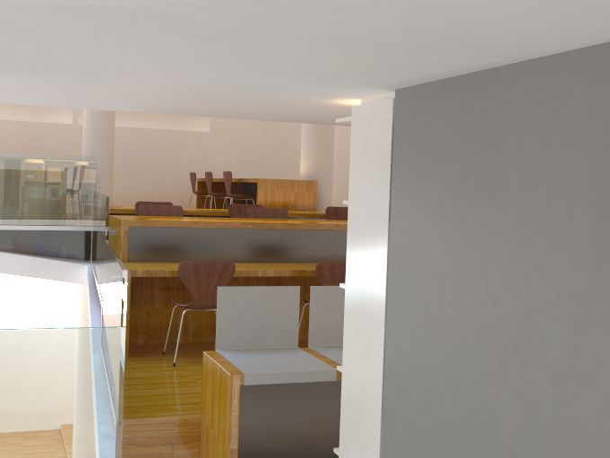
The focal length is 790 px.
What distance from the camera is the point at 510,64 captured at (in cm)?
214

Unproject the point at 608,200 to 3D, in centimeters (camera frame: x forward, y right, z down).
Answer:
(180, 67, -6)

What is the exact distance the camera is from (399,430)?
2.69 meters

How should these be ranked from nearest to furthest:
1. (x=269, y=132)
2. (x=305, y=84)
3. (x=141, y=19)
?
(x=141, y=19), (x=305, y=84), (x=269, y=132)

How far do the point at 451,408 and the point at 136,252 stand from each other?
153 inches

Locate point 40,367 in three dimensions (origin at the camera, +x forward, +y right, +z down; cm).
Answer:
(373, -125, 65)

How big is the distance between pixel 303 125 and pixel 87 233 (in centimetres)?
312

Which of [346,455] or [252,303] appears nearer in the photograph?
[346,455]

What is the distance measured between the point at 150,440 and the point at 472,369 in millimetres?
2269

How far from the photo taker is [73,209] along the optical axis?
8.70 metres

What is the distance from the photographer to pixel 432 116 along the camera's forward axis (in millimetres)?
2512

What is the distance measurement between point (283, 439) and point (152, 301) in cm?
200

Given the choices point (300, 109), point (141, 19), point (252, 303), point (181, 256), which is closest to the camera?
point (141, 19)

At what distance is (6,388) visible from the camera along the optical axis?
3680mm

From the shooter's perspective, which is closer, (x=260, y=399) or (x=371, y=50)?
(x=371, y=50)

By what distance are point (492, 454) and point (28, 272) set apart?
722 cm

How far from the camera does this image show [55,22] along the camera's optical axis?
175 centimetres

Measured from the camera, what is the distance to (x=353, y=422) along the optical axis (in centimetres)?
304

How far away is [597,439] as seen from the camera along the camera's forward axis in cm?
183

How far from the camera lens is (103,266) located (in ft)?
19.4

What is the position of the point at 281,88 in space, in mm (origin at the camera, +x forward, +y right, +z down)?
(2810, -83, -501)

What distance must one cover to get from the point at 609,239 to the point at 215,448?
2.56 metres

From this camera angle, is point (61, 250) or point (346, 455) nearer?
point (346, 455)
